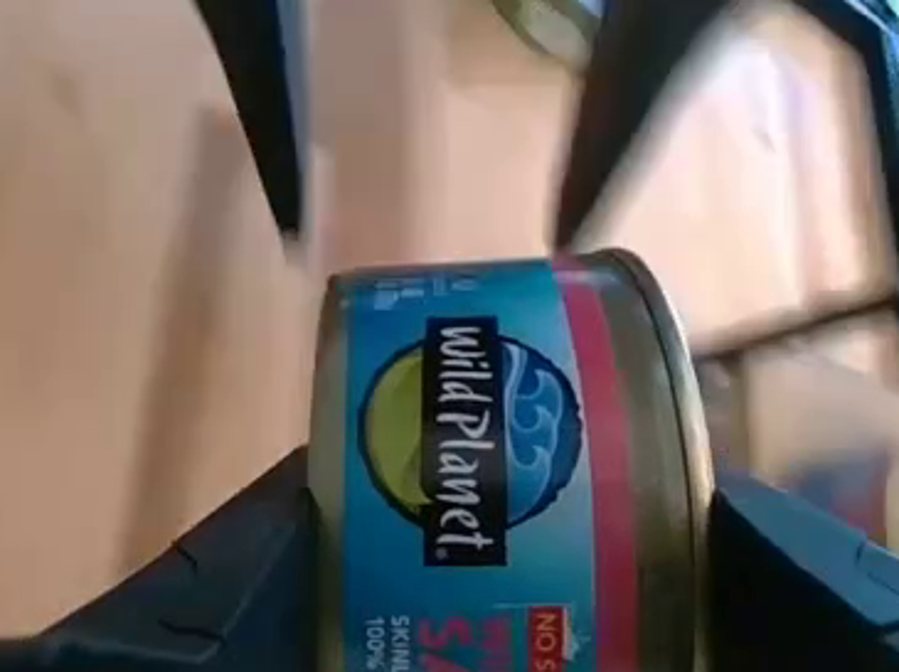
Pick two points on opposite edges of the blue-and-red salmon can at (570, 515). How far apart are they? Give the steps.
Physical size ≈ 4.1 cm
Edge pixels: (318, 515), (708, 515)
Size in the image = 708 - 318 = 390 px
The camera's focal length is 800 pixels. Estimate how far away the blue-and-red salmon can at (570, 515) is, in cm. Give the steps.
Depth = focal length * physical size / size in the image = 800 * 4.1 / 390 = 8.4 cm
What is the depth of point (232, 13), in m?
0.14
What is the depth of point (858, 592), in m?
0.07
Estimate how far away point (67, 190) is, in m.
0.22
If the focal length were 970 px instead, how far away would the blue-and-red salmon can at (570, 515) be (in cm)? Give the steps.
Depth = focal length * physical size / size in the image = 970 * 4.1 / 390 = 10.2 cm
